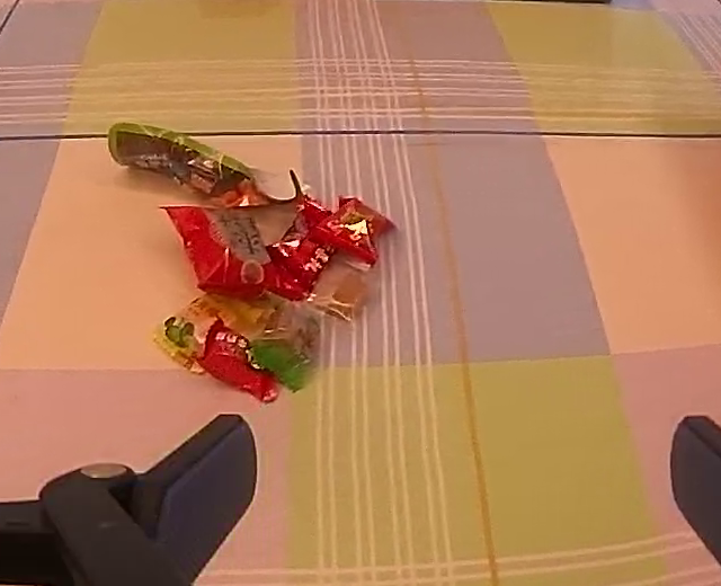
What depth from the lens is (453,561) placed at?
318mm

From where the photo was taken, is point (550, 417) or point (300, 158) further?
point (300, 158)

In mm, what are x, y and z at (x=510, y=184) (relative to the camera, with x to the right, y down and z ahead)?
(86, -63, 478)

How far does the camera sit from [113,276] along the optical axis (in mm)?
416

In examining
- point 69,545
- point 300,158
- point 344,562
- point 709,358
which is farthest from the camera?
point 300,158

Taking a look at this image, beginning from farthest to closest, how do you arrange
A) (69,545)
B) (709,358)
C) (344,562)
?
(709,358)
(344,562)
(69,545)

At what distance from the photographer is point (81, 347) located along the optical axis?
1.260 feet

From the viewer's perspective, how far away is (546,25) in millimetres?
611

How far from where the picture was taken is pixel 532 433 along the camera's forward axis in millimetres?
362

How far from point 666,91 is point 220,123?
308 millimetres

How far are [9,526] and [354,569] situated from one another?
0.24 meters

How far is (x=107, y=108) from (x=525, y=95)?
0.896ft

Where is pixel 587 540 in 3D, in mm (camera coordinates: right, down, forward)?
(90, 102, 324)

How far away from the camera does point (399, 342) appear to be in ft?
1.30

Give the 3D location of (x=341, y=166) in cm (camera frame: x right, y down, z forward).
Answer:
(-1.1, -7.3, 48.2)

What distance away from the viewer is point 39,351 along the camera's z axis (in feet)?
1.25

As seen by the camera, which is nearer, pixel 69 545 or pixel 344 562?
pixel 69 545

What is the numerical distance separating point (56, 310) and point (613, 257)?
0.29 meters

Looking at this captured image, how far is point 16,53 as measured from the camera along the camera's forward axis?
0.55 m

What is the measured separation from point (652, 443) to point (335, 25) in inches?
15.05

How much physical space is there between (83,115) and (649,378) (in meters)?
0.37

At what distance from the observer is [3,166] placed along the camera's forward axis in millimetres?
470

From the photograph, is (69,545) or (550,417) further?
(550,417)
